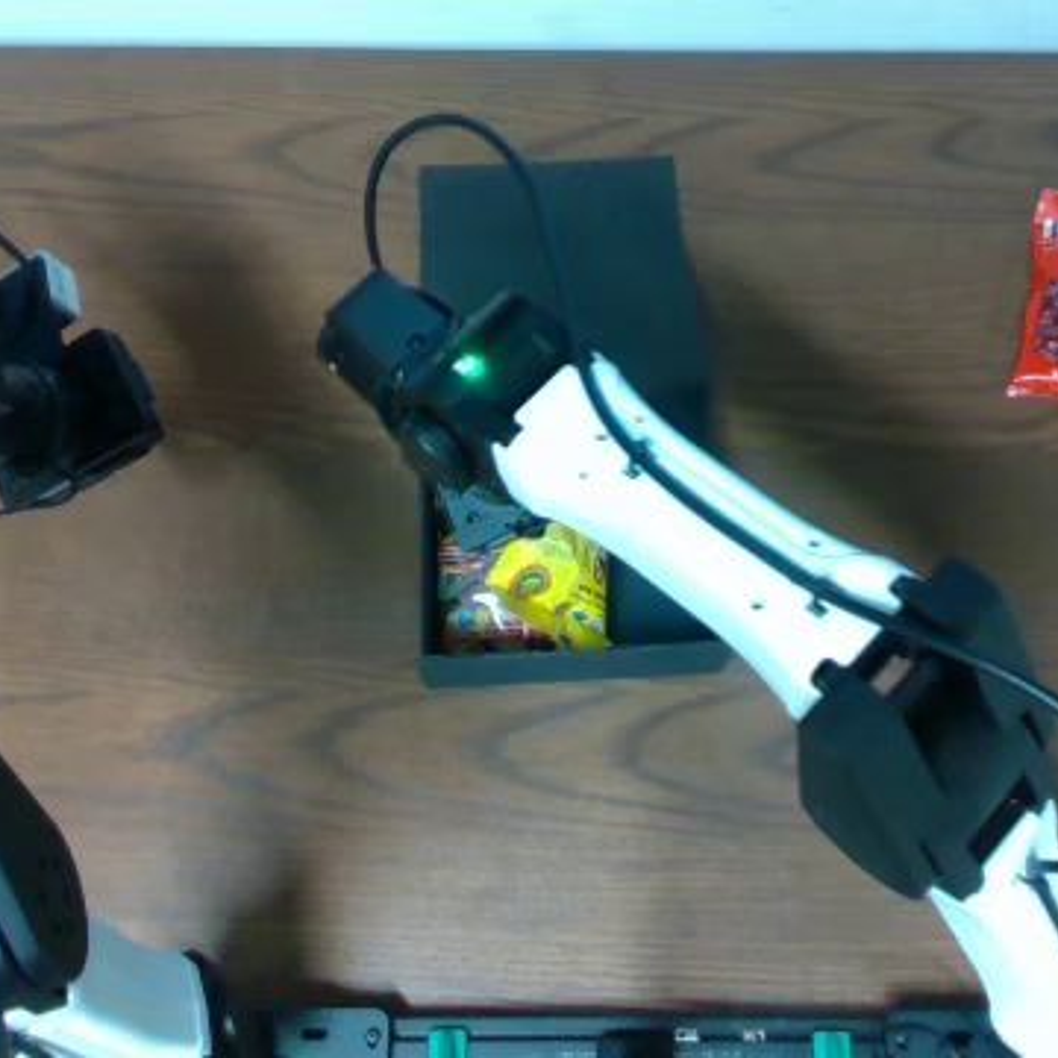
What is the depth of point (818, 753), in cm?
48.6
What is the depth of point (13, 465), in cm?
70.2
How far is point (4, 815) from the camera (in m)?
0.454
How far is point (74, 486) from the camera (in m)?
0.758
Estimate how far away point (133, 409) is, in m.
0.735
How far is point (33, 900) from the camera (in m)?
0.458
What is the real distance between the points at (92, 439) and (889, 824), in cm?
48.3
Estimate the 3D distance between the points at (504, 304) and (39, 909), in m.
0.303
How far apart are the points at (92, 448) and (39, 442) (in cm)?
4.6
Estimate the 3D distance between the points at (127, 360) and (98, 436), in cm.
4.6
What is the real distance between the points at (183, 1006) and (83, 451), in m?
0.298
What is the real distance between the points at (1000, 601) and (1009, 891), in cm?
14.7
